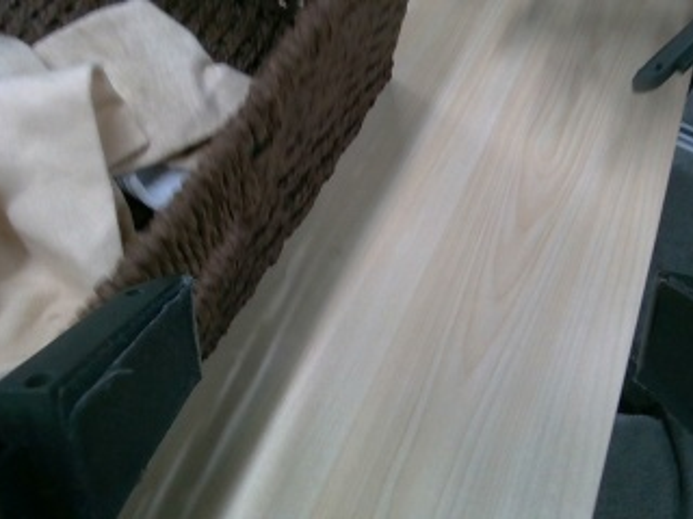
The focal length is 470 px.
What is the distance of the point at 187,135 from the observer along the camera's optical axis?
0.669 feet

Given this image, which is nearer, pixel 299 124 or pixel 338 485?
pixel 299 124

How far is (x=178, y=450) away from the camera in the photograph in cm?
18.4

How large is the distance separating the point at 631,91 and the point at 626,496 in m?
0.251

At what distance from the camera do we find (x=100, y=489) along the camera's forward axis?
6.3 cm

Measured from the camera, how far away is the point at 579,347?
0.717 feet

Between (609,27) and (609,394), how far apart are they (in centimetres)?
25.2

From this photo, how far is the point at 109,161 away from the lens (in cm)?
20.2

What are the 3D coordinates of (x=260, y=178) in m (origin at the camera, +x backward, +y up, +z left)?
(-0.141, 0.024, 0.025)

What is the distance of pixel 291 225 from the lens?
209 millimetres

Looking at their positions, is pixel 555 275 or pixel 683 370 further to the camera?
pixel 555 275

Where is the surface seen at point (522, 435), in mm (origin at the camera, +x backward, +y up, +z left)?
(-200, -77, -77)

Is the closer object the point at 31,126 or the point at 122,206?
the point at 31,126

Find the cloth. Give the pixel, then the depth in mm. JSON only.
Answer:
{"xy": [11, 184], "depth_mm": 178}

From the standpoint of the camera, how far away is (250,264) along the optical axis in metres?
0.179

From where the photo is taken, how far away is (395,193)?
241 mm

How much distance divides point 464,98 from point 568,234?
9.9 centimetres

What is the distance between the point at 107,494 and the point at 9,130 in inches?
6.52
